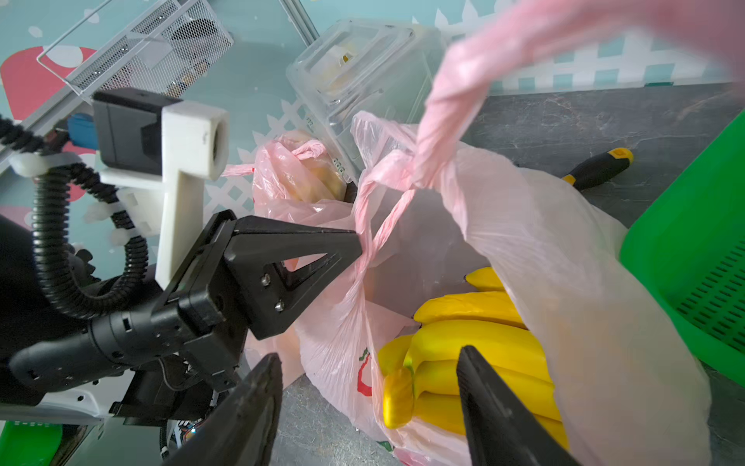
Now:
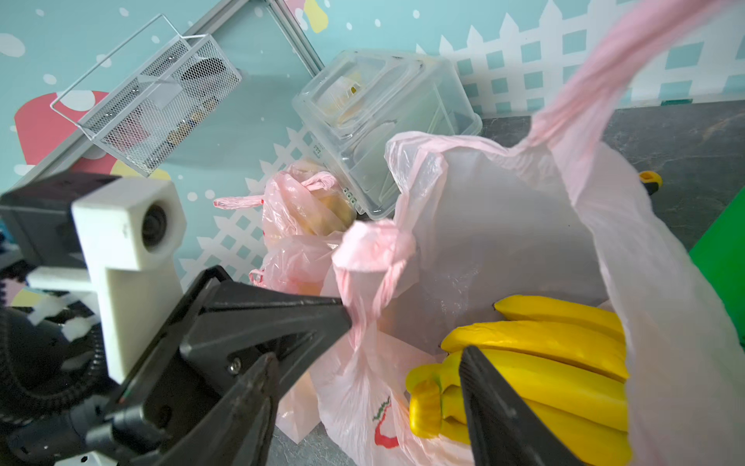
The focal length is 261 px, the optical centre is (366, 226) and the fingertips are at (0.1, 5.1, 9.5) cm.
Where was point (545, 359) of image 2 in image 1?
[508, 326]
